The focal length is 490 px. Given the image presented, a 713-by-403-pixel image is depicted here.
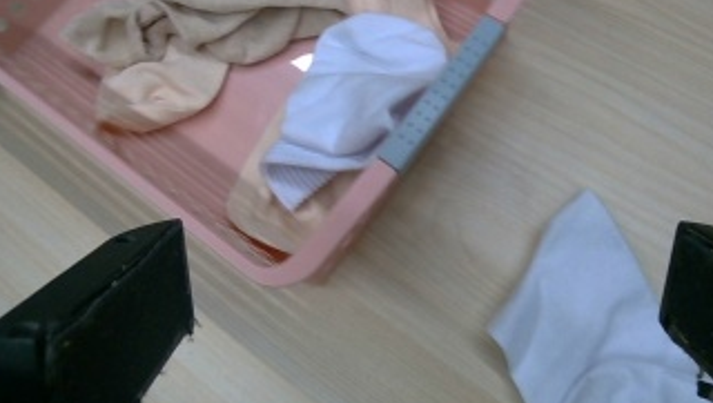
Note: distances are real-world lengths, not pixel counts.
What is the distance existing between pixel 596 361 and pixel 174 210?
0.20 m

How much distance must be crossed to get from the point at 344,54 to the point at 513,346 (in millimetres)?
182

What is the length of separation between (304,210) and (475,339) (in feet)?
0.37

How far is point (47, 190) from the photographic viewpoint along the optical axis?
11.82 inches

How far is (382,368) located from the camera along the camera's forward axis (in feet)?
0.80

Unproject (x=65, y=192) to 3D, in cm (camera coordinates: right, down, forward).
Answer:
(-17.4, -0.5, 29.8)

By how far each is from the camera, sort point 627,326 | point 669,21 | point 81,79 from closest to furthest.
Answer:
point 627,326 < point 669,21 < point 81,79

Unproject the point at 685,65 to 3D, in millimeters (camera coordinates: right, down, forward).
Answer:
(191, -79, 271)

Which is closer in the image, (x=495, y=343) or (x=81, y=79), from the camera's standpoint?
(x=495, y=343)

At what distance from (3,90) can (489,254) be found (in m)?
0.33

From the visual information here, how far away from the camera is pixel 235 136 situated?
0.29 metres

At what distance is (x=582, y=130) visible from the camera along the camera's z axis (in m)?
0.27

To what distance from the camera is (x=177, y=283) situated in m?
0.08

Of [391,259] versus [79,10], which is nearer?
[391,259]

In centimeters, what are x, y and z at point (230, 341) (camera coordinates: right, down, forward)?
(-6.6, 7.4, 25.7)

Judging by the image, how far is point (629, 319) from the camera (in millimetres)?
222

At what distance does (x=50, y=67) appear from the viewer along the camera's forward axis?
0.33 metres

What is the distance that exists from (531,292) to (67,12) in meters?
0.35

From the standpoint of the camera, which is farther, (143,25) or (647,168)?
(143,25)

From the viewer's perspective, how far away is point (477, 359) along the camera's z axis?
23.8 centimetres

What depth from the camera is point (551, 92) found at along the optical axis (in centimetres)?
27.6

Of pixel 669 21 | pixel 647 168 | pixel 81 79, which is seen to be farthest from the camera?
pixel 81 79

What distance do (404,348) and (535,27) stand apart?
20.5 cm
